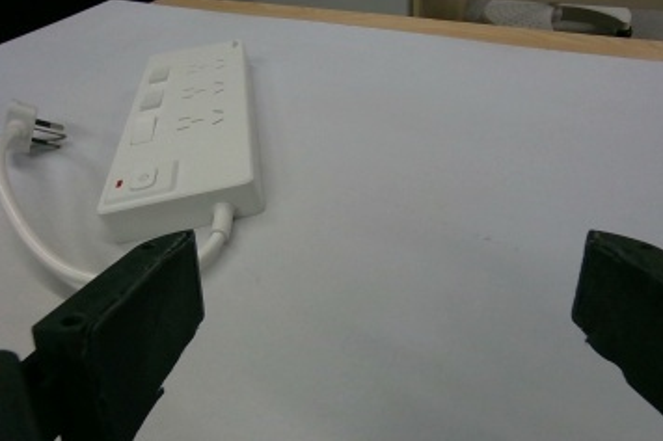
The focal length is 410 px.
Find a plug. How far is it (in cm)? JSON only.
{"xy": [32, 131], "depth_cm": 29.3}
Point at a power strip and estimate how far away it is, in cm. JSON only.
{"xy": [183, 168], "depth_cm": 23.2}
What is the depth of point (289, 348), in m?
0.17
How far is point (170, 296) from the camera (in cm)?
7.9
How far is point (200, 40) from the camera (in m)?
0.45
